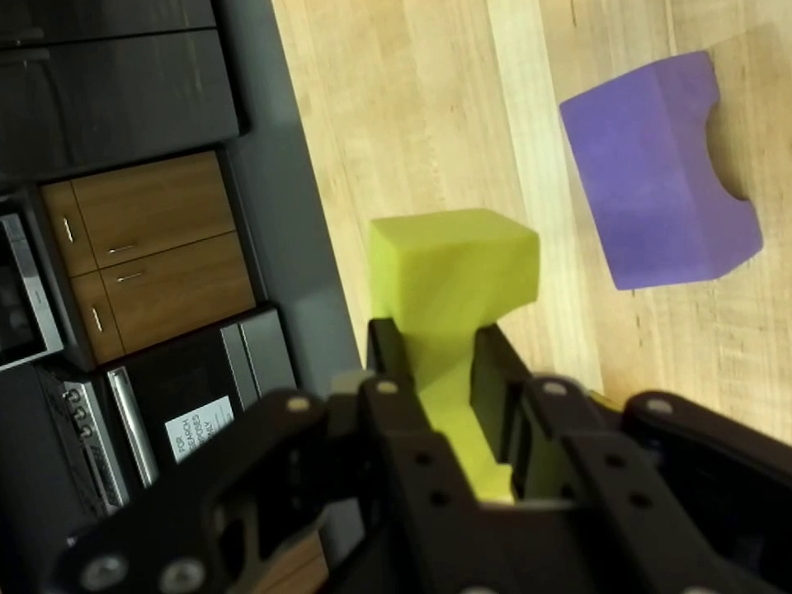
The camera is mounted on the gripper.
Is the yellow block at <460, 256> the wrong answer to 'which is more to the left in this image, the yellow block at <460, 256> or the purple block at <652, 177>?'

no

A guess about which side of the yellow block at <460, 256> the purple block at <652, 177> is on turned out correct. Which side was guessed, left or right?

right

